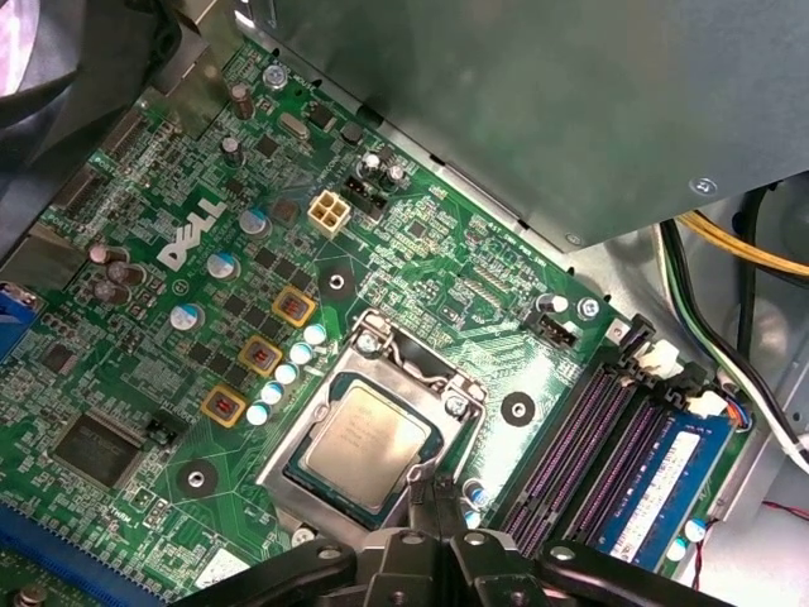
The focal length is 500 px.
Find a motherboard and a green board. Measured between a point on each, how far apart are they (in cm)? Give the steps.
Motherboard: pixel (285, 285), depth ≈ 16.2 cm
Green board: pixel (439, 266), depth ≈ 17.0 cm
Gap across the image ≈ 5.1 cm
Depth gap = 17.0 - 16.2 = 0.8 cm
Total distance = √(gap across the image² + depth gap²) = √(5.1² + 0.8²) = 5.2 cm
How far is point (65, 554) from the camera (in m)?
0.142
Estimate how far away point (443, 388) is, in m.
0.164
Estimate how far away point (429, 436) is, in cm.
16.1
